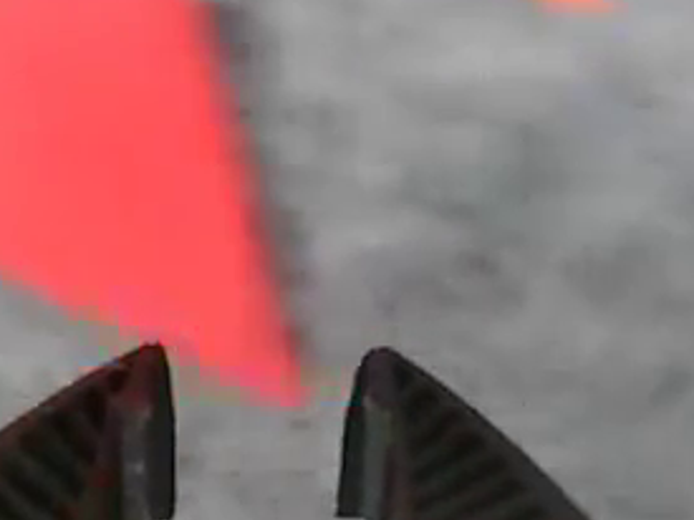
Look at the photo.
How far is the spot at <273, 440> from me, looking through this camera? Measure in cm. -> Roughly 16.0 centimeters
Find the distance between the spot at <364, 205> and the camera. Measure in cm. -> Roughly 14.3 centimeters
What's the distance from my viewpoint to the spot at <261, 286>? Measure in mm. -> Roughly 147 millimeters
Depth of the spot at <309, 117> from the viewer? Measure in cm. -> Roughly 13.7 centimeters
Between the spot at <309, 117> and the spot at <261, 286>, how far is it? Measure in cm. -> Roughly 2.4 centimeters
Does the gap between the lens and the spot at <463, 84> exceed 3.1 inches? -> Yep
